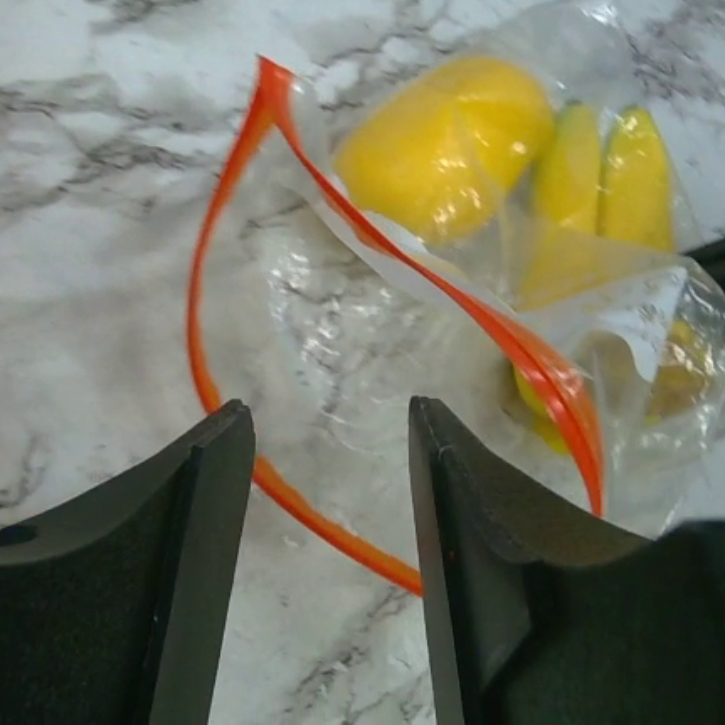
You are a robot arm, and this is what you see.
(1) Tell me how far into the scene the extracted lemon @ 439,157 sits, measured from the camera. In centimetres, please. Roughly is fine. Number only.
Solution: 25
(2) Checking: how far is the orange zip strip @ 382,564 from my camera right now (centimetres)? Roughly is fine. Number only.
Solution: 26
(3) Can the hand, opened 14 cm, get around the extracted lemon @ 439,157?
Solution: yes
